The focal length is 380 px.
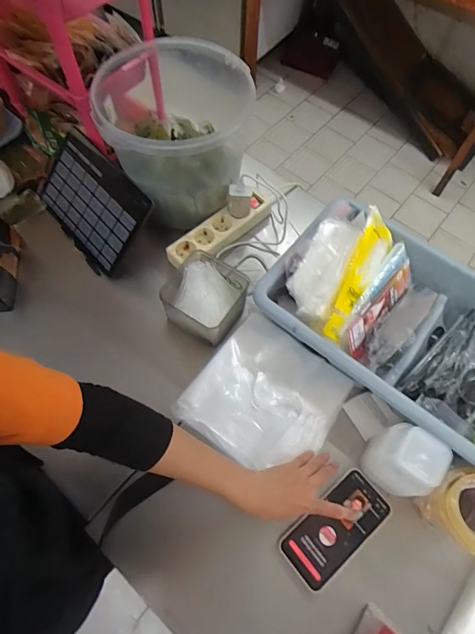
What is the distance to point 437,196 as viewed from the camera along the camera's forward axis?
6.265 ft

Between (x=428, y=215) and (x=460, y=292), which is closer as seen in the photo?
(x=460, y=292)

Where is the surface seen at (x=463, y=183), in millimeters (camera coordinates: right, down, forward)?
(1161, -684, 1967)

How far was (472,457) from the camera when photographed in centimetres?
51.6

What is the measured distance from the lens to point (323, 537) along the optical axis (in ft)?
1.769

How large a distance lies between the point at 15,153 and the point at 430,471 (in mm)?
967

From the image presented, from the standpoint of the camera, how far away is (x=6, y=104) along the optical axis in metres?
0.835

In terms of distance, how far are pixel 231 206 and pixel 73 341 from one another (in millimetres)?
374

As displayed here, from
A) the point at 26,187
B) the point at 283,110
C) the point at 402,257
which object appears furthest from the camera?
the point at 283,110

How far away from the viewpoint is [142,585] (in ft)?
1.920

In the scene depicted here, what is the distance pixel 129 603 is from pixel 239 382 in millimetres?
1038

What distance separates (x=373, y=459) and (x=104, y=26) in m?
0.855

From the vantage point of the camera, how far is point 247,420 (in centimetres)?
59.9

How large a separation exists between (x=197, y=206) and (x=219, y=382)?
317 millimetres

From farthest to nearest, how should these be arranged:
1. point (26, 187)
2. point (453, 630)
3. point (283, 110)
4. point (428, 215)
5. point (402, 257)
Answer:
point (283, 110), point (428, 215), point (26, 187), point (402, 257), point (453, 630)

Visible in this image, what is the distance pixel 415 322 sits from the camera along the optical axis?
59.3 cm

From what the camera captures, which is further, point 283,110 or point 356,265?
point 283,110

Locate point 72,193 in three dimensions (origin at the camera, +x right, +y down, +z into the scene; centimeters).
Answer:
(-30.9, -23.3, 72.0)

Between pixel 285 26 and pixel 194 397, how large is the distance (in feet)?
7.460

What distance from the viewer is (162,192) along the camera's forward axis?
65.5 cm

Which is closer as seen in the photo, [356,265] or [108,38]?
[356,265]

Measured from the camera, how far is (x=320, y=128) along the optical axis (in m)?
2.103

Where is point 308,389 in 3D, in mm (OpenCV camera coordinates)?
(114, 117, 614)
